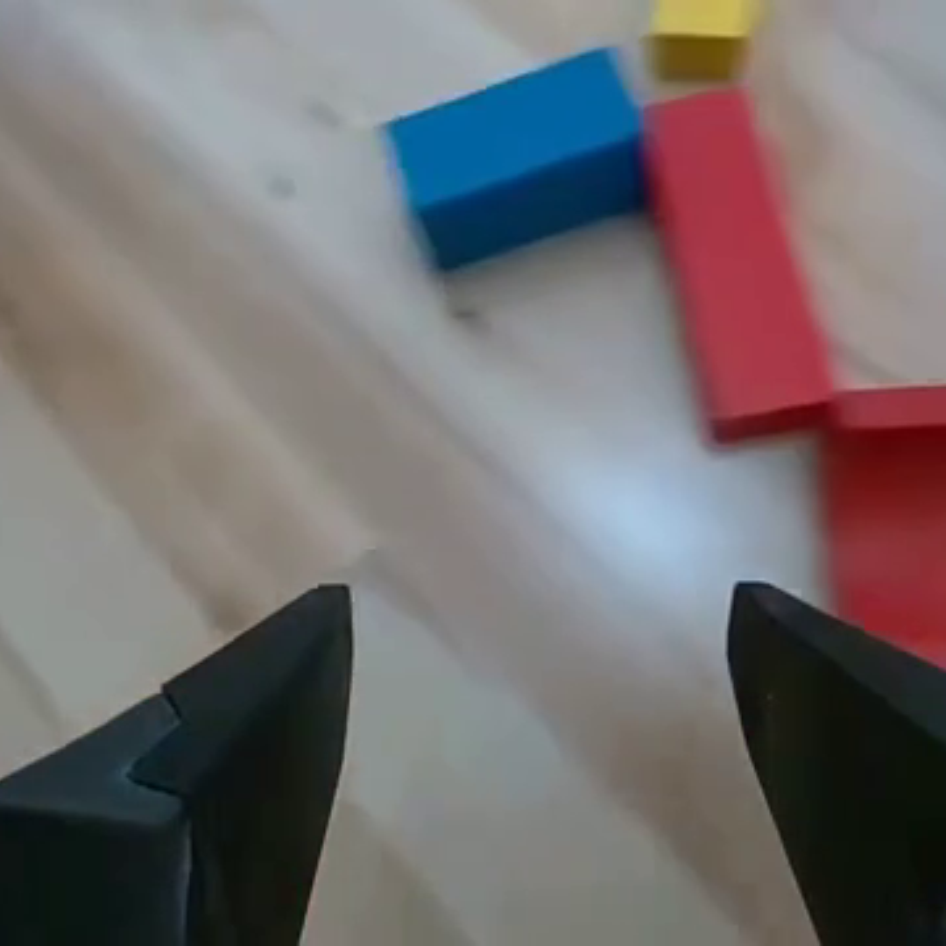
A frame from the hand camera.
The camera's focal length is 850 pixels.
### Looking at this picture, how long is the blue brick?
0.059 meters

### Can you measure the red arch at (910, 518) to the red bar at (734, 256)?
0.072 meters

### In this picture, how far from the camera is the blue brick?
0.205 meters

